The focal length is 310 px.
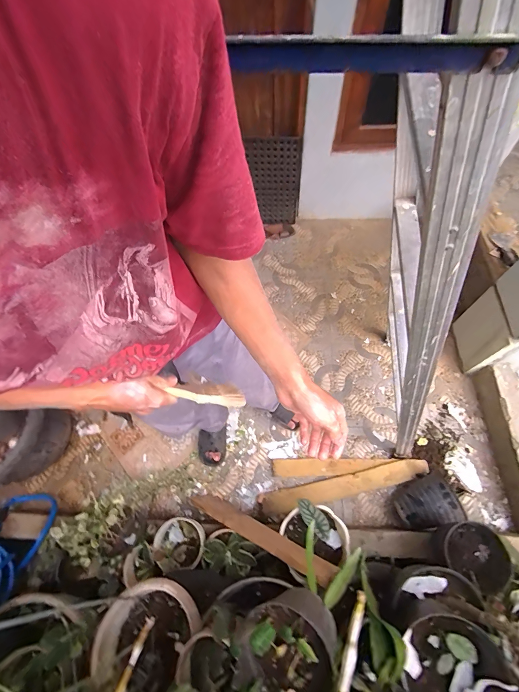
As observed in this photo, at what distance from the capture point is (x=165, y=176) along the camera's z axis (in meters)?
0.205

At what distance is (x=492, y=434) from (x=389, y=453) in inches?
16.38

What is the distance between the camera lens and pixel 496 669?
589mm

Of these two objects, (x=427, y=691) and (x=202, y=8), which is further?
(x=427, y=691)

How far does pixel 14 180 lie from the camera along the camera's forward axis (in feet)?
0.498

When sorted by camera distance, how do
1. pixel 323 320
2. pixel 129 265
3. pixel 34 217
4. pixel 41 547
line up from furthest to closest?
pixel 323 320, pixel 41 547, pixel 129 265, pixel 34 217

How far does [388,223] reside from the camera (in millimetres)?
1630

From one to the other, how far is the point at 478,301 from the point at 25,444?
70.70 inches

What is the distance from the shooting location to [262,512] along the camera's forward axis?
1.205m

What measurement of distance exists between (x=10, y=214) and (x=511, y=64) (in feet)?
1.074

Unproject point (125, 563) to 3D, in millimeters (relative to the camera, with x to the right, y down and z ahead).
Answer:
(-429, 695, 1002)

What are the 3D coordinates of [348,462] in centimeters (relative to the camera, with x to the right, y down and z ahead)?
(35.9, 46.7, 126.3)

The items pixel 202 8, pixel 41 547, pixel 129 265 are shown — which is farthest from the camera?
pixel 41 547

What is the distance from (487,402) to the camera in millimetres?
1286

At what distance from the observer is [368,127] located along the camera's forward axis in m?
1.370

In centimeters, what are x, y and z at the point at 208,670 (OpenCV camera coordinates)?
(-8.5, 54.7, 53.0)

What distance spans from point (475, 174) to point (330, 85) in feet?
4.582

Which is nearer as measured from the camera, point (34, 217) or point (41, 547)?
point (34, 217)

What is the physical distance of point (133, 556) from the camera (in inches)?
40.15

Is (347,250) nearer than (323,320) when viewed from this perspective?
No

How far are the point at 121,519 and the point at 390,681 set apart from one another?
0.828m

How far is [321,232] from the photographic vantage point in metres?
1.808

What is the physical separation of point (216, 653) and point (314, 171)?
6.258ft
